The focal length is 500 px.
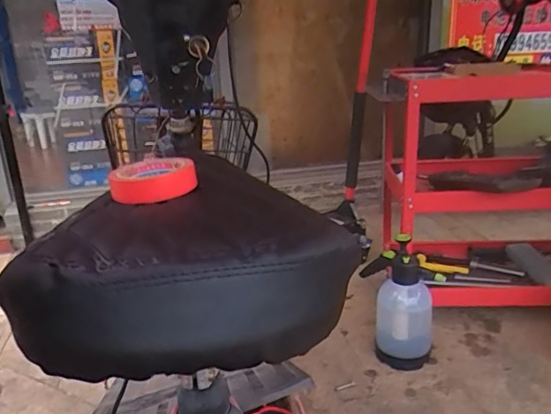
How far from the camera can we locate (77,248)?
0.257m

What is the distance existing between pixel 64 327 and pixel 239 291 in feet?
0.281

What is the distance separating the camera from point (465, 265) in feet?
5.457

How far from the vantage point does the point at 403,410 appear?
1.146 meters

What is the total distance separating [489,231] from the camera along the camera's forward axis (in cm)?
225.9

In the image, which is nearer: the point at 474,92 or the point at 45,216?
the point at 474,92

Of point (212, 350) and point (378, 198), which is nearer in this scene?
point (212, 350)

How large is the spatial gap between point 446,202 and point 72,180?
1465 millimetres

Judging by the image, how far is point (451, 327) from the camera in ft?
4.841

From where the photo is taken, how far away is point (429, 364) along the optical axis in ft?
4.294

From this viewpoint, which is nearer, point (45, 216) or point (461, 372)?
point (461, 372)

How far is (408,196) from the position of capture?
53.94 inches

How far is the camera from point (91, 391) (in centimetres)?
119.1

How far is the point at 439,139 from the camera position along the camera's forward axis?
8.135 ft

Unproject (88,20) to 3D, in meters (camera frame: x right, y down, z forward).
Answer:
(-0.659, -0.656, 1.758)

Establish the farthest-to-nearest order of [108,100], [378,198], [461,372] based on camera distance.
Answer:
[378,198] → [108,100] → [461,372]

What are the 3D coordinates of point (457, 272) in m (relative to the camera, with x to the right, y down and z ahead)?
(0.597, 0.213, 1.631)

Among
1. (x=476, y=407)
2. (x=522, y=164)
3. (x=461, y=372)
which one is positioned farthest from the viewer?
(x=522, y=164)

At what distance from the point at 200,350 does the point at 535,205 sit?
1320mm

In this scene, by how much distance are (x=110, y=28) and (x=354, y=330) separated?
131.9cm

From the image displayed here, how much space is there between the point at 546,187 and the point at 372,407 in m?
0.755

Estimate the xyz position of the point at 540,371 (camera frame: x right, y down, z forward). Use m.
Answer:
(0.673, 0.417, 1.262)

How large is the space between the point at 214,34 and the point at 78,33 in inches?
51.28
